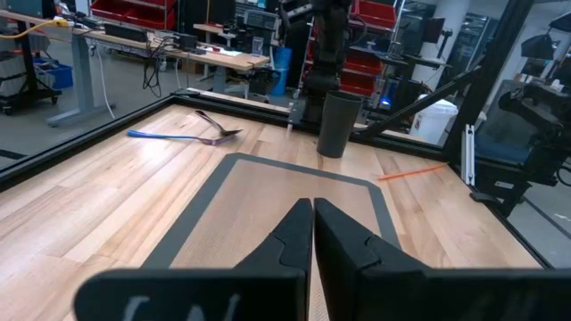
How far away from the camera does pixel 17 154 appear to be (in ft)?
6.591

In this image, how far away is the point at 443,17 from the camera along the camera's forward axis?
3750 millimetres

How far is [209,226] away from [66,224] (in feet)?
0.509

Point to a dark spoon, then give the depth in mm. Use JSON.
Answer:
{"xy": [217, 125], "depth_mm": 666}

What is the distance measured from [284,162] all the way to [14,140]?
8.568 ft

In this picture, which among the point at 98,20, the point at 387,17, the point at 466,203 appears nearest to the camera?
the point at 466,203

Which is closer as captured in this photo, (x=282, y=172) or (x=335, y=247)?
(x=335, y=247)

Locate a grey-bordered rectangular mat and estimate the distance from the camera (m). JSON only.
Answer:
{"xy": [234, 160], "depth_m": 0.532}

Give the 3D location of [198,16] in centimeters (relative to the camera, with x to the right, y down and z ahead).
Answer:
(-108.1, -177.8, 346.7)

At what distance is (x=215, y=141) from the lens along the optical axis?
59.1cm

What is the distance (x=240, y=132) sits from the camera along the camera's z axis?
0.661 m

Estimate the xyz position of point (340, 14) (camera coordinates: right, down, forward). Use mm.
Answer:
(98, -278, 536)

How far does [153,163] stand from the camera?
469 millimetres

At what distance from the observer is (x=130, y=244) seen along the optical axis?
1.025ft

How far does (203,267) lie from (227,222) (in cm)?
8.0

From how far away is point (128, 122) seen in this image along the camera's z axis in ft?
1.892

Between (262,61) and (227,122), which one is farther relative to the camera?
(262,61)

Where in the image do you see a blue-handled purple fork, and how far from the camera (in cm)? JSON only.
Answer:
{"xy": [178, 136], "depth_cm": 57.8}

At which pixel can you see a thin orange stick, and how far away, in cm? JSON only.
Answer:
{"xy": [413, 172], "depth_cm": 65.4}

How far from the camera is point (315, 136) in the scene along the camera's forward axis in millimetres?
734

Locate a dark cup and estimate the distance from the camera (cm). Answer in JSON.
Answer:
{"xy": [337, 122], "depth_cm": 60.1}
